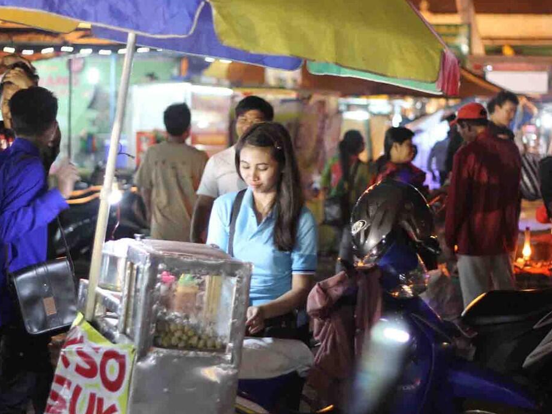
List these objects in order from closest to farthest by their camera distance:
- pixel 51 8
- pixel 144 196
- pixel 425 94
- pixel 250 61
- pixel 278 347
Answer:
pixel 51 8
pixel 278 347
pixel 250 61
pixel 144 196
pixel 425 94

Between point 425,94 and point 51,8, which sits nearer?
point 51,8

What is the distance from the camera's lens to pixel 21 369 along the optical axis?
488 cm

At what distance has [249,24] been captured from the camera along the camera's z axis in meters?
3.46

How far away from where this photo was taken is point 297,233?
470 cm

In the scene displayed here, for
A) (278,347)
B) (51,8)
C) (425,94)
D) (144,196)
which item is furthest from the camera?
(425,94)

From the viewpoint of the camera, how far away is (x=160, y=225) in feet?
26.8

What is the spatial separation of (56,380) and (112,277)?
589 mm

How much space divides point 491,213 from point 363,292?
3575mm

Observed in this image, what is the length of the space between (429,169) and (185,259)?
36.0 feet

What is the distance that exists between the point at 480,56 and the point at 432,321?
52.6 feet

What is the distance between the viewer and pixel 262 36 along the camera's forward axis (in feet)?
11.5

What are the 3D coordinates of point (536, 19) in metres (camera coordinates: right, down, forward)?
(8.23, -5.92, 31.19)

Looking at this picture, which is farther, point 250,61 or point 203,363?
point 250,61

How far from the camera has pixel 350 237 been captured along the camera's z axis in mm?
4772

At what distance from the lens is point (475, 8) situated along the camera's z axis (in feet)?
100

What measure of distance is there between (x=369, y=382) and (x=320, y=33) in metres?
1.69

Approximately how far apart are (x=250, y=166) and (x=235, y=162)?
0.20 meters

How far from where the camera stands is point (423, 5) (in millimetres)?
24166

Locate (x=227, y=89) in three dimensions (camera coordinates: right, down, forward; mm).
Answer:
(-669, -1633, 13624)

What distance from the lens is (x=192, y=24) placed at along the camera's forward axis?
11.1 ft

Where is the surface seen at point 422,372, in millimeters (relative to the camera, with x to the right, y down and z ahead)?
(671, 762, 4560)

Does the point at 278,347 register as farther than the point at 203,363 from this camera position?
Yes
